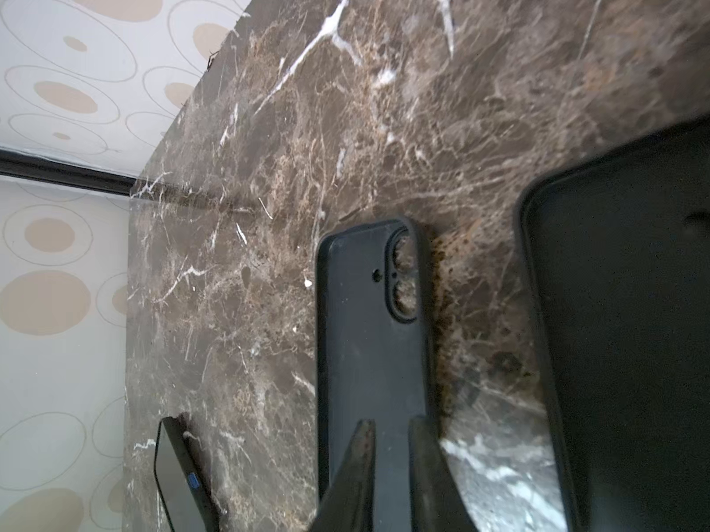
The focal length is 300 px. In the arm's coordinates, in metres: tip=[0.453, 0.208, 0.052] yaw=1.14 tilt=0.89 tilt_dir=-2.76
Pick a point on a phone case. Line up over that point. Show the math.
Phone case: pixel (373, 338)
Spot straight below the gripper: (448, 403)
Offset right in the picture ≈ -0.039 m
Offset up in the picture ≈ 0.022 m
Picture right, in the arm's axes = (cos(yaw), sin(yaw)) = (cos(1.14), sin(1.14)) = (0.418, 0.909)
Picture up, in the arm's axes = (-sin(yaw), cos(yaw)) = (-0.909, 0.418)
Move = offset right × picture right + offset up × picture up = -0.039 × (0.418, 0.909) + 0.022 × (-0.909, 0.418) = (-0.036, -0.026) m
Target = tip + move = (0.453, 0.208) + (-0.036, -0.026) = (0.417, 0.182) m
Distance to move = √((-0.036)² + (-0.026)²) = 0.044 m
Lined up before the move (within 0.02 m)? 0.044 ≥ 0.02, so no
